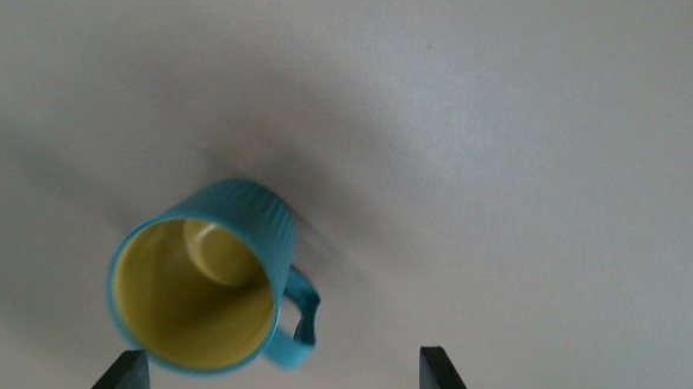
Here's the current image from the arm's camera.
If the cup at <201, 276> swapped spots with whatever lies at the centre of the frame, would the cup at <201, 276> head right or left?
right
To keep the cup at <201, 276> in view, which half of the photo should you cover, the right or left?
right
